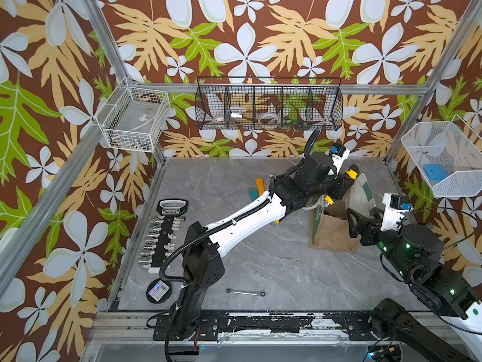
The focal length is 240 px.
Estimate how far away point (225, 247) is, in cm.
48.1
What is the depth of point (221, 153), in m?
1.249
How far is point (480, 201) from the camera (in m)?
0.725
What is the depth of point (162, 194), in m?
1.100
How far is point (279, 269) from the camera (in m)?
0.875
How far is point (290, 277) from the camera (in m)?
0.862
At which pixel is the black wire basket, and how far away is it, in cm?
(288, 103), 97.9 cm
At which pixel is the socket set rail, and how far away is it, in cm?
(168, 210), 101.3 cm
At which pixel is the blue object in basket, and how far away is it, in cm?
(435, 172), 81.8 cm
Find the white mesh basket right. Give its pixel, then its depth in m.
(453, 160), 0.833 m
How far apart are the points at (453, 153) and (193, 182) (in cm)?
105.1
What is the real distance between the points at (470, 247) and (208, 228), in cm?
83.3
